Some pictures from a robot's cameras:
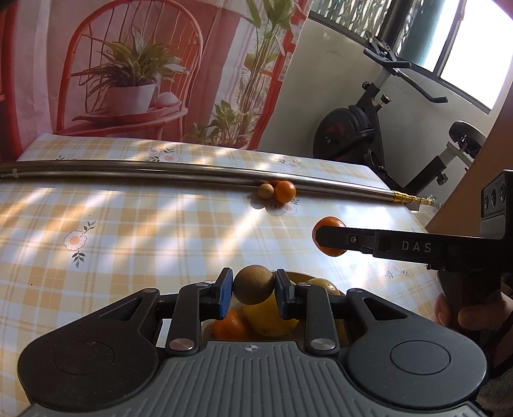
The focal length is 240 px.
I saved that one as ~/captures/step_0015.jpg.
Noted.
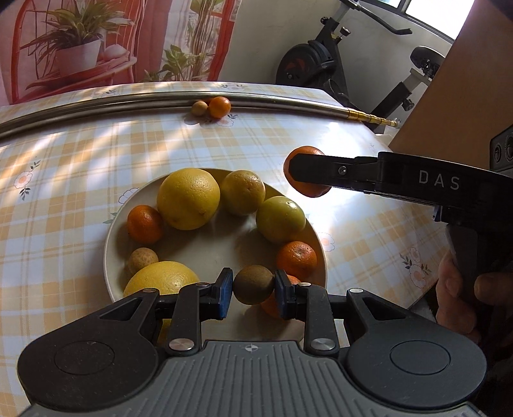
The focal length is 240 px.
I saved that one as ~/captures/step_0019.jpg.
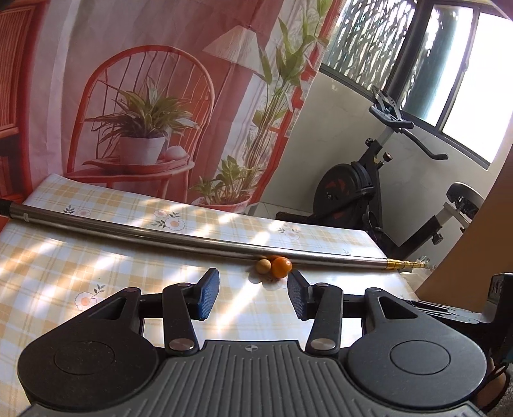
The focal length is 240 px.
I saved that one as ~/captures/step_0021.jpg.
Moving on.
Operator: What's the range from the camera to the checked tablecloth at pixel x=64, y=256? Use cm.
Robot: Roughly 26.6 centimeters.
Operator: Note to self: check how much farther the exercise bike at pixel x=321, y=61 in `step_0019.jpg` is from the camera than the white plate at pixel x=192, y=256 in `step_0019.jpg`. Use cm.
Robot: Roughly 79.8 centimeters.
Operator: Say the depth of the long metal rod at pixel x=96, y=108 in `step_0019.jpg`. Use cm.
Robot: Roughly 28.0 centimeters.
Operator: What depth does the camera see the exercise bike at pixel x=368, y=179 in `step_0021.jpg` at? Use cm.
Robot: Roughly 116.3 centimeters.
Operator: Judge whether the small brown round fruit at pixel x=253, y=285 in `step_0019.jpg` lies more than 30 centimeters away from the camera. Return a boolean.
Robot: False
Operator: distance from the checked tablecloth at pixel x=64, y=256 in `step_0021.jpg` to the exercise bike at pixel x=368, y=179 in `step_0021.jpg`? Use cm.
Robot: Roughly 129.4 centimeters.
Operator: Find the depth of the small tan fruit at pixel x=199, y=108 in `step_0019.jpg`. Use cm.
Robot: Roughly 33.8 centimeters.
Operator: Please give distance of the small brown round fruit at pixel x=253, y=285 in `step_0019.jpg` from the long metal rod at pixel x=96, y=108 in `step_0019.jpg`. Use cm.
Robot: Roughly 34.7 centimeters.
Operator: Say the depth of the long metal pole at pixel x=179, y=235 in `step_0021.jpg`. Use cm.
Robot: Roughly 36.6 centimeters.
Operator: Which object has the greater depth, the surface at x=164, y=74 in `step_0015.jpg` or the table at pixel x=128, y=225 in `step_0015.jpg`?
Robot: The surface at x=164, y=74 in `step_0015.jpg`.
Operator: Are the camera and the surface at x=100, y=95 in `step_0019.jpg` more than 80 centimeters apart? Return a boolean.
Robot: False
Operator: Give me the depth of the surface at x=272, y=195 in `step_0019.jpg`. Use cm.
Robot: Roughly 24.9 centimeters.
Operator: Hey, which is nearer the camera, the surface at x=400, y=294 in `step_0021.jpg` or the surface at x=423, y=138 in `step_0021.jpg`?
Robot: The surface at x=400, y=294 in `step_0021.jpg`.
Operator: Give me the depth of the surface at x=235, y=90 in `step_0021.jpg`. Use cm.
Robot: Roughly 67.2 centimeters.
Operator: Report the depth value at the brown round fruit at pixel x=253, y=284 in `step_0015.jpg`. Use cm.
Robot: Roughly 13.0 centimeters.
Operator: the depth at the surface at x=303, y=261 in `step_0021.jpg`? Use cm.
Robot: Roughly 44.7 centimeters.
